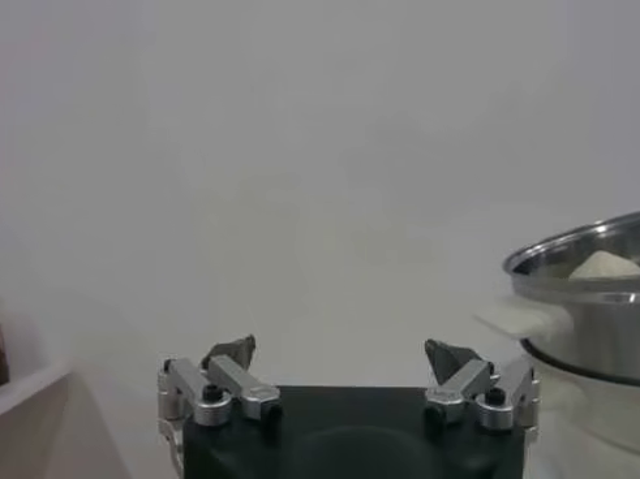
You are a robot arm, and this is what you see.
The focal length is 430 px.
Distance of the steamer at (636, 305) from the lens (centimeters)? 27 cm
Tell me the distance from the camera to the spot at (257, 240). (in centimeters) 67 cm
Compare the depth of the spot at (565, 249) and the spot at (402, 47); which is closer to the camera? The spot at (565, 249)
how far between the steamer at (636, 305) and the spot at (565, 249)
(in centimeters) 22 cm
From the camera, how far is the spot at (249, 120) (centimeters)? 65 cm
Please compute the straight-line distance between the spot at (249, 120) and the spot at (257, 240). (in centimeters) 18 cm
